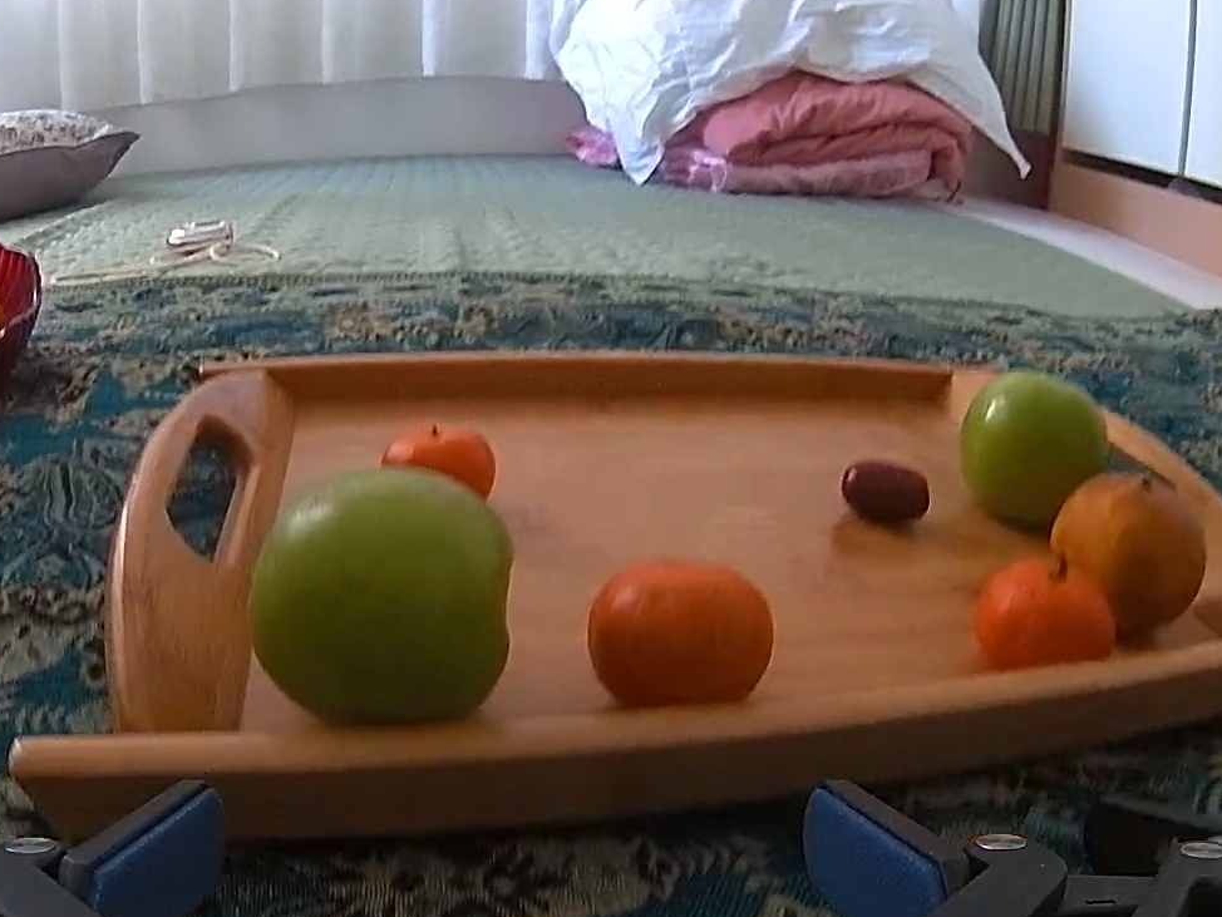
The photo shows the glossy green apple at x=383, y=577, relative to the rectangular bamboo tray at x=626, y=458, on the left.
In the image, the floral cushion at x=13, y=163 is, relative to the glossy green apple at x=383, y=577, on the left.
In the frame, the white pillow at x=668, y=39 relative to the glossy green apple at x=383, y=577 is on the right.
